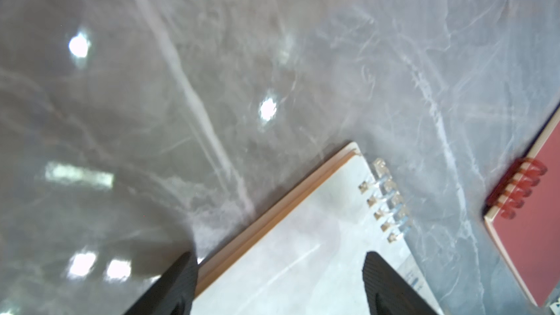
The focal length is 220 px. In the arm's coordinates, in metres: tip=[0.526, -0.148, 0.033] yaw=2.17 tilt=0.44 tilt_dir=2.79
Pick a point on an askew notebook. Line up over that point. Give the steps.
Askew notebook: pixel (545, 214)
Spot straight below the gripper: (273, 247)
Error right in the image ≈ 0.255 m
Error up in the image ≈ -0.036 m, ignoring height (the point only appears above the landing spot because of the viewpoint)
Image right, in the arm's axes = (cos(yaw), sin(yaw)) = (cos(2.17), sin(2.17)) = (-0.564, 0.826)
Image up, in the arm's axes = (-sin(yaw), cos(yaw)) = (-0.826, -0.564)
Move = error right * image right + error up * image up = 0.255 * (-0.564, 0.826) + (-0.036) * (-0.826, -0.564) = (-0.114, 0.231) m
New position = tip + move = (0.526, -0.148) + (-0.114, 0.231) = (0.412, 0.083) m
Length of the move = sqrt((-0.114)^2 + 0.231^2) = 0.258 m
Lined up before moving (within 0.02 m)? 0.258 >= 0.02, so no
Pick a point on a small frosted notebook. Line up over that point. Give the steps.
Small frosted notebook: pixel (285, 292)
Spot straight below the gripper: (273, 247)
Error right in the image ≈ 0.006 m
Error up in the image ≈ -0.027 m
Image right, in the arm's axes = (cos(yaw), sin(yaw)) = (cos(2.17), sin(2.17)) = (-0.564, 0.826)
Image up, in the arm's axes = (-sin(yaw), cos(yaw)) = (-0.826, -0.564)
Move = error right * image right + error up * image up = 0.006 * (-0.564, 0.826) + (-0.027) * (-0.826, -0.564) = (0.019, 0.020) m
New position = tip + move = (0.526, -0.148) + (0.019, 0.020) = (0.545, -0.128) m
Length of the move = sqrt(0.019^2 + 0.020^2) = 0.028 m
Lined up before moving (within 0.02 m)? 0.028 >= 0.02, so no
